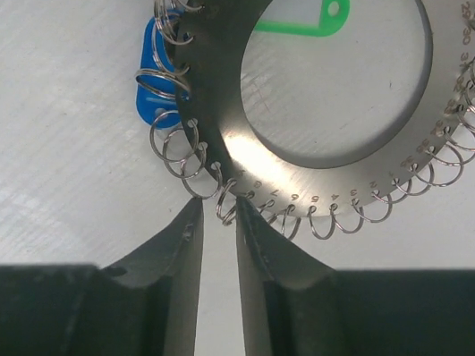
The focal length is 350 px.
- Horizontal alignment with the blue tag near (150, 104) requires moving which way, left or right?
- Left
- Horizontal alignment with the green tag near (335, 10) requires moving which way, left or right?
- Right
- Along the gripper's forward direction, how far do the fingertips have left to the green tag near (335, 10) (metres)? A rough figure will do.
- 0.06 m
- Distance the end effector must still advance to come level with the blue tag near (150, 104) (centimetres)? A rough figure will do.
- 3 cm
